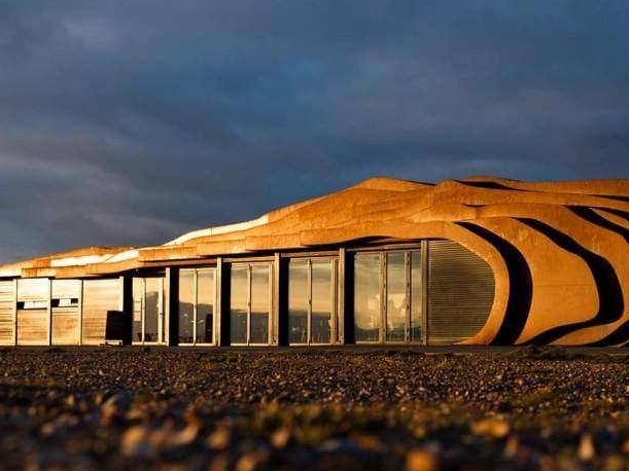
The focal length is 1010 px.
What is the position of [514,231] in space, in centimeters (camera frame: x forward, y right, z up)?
(3930, 774, 14)

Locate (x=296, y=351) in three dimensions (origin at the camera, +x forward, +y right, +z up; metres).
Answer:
(33.75, -0.58, -3.87)

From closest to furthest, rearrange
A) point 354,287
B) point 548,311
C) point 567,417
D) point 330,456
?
point 330,456, point 567,417, point 548,311, point 354,287

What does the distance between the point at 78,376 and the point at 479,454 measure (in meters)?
11.2

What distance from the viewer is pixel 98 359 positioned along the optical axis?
25947mm

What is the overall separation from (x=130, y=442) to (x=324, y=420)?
8.45 ft

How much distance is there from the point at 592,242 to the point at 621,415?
95.0 feet

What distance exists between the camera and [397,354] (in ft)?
95.1

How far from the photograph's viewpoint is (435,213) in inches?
1632

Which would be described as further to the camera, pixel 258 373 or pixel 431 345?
pixel 431 345

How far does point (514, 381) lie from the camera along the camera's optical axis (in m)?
15.8

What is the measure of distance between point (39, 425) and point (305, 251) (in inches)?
1554

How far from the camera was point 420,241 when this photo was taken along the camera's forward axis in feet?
139

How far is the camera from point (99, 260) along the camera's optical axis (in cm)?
5600

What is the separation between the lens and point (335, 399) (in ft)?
38.8

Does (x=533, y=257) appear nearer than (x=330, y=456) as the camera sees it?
No

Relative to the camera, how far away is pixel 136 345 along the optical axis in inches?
2025

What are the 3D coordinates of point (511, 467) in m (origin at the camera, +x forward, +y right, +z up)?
(5.56, 1.08, -1.27)

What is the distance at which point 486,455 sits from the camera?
20.0ft

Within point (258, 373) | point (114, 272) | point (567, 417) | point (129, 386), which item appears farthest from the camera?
point (114, 272)

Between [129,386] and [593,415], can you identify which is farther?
[129,386]

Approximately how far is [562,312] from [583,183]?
21.8 feet

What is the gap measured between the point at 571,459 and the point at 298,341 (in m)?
41.4
